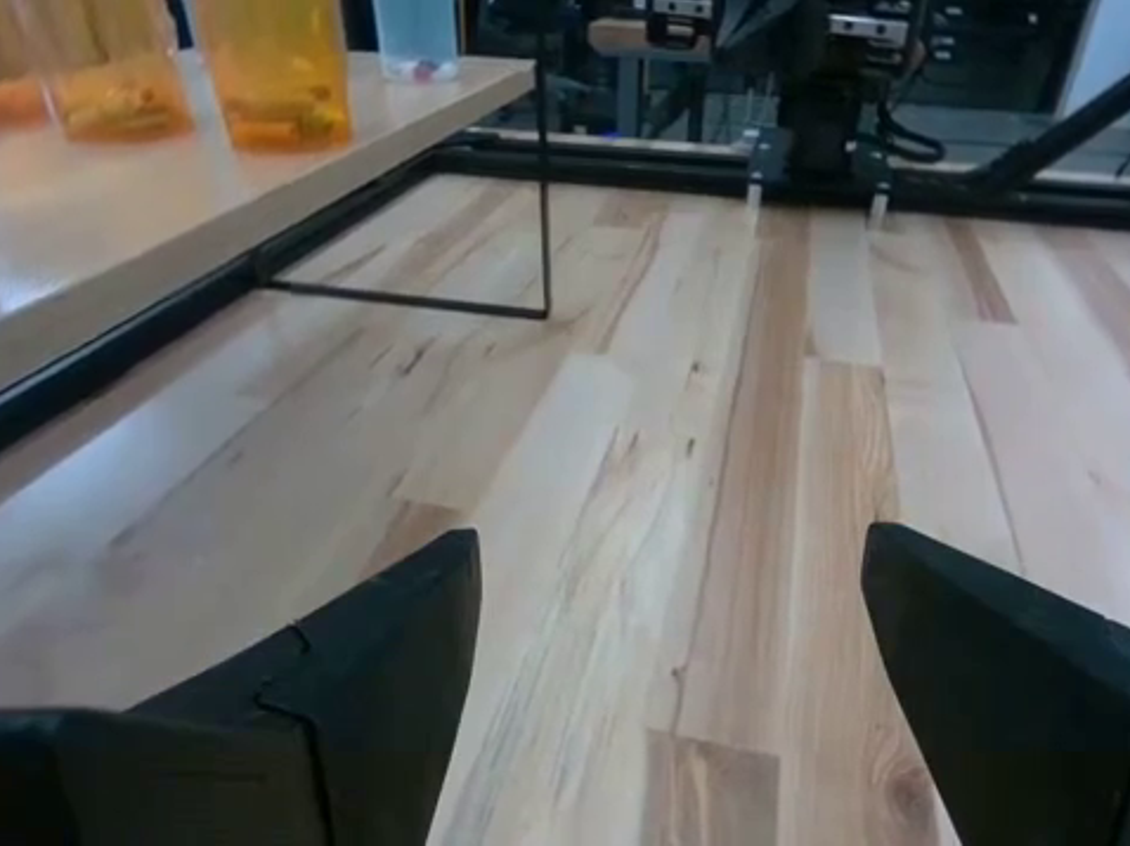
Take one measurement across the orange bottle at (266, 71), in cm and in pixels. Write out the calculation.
Real span ~ 4.2 cm
Endpoints: (211, 75), (346, 66)
Span in the image = sqrt((346 - 211)**2 + (75 - 66)**2) = 135 px
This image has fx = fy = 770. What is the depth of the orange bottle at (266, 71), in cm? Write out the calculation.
Depth = focal length * real span / span in the image = 770 * 4.2 / 135 = 24.0 cm
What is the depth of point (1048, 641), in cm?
6.9
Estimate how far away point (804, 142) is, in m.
0.66
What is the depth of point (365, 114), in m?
0.30
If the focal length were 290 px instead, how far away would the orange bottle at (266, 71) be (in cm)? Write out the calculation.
Depth = focal length * real span / span in the image = 290 * 4.2 / 135 = 9.0 cm
